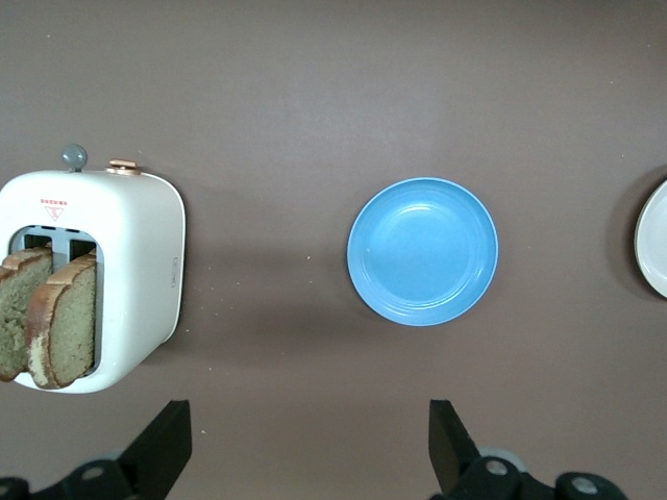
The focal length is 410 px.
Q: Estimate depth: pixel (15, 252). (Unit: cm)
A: 38.1 centimeters.
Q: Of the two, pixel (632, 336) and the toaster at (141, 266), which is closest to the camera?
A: The toaster at (141, 266).
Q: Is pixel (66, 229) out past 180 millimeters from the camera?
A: Yep.
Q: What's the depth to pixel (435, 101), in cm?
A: 52.1 centimeters.
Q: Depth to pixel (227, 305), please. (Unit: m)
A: 0.559 meters.
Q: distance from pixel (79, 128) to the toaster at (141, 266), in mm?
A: 240 millimeters.
